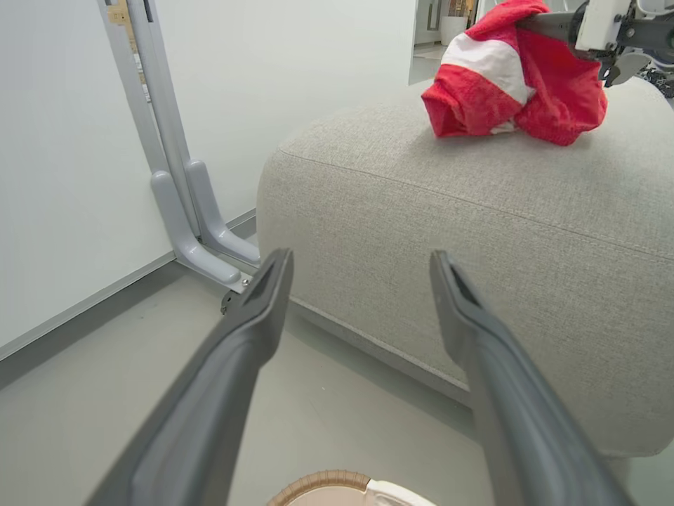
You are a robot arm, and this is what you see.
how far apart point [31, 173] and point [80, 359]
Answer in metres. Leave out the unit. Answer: 0.307
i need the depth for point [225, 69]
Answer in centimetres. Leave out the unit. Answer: 65.1
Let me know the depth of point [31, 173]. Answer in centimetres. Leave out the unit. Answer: 46.5
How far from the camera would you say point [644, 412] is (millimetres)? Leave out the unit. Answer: 294
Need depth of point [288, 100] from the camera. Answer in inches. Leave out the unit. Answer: 32.0
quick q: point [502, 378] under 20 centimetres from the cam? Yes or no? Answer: yes
